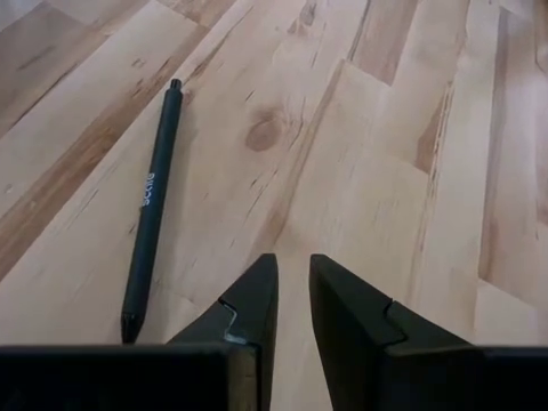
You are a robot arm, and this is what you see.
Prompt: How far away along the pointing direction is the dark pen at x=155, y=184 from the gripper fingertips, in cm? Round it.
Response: 8 centimeters

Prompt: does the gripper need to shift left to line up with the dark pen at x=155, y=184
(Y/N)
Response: Y

